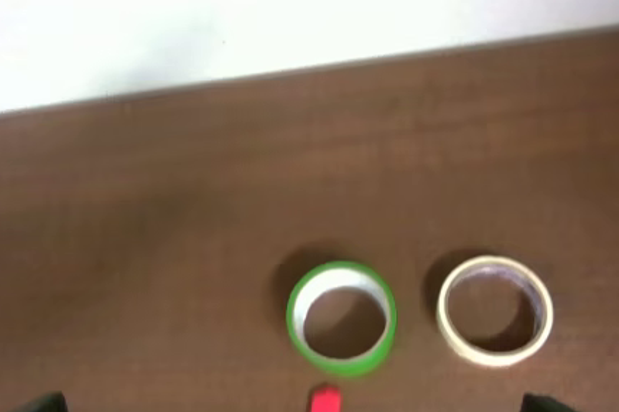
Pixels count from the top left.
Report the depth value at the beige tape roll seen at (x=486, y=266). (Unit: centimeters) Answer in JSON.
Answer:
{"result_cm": 41.1}
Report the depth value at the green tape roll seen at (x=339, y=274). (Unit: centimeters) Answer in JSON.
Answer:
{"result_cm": 40.9}
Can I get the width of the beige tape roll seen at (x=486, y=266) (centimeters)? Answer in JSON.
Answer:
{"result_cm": 9.4}
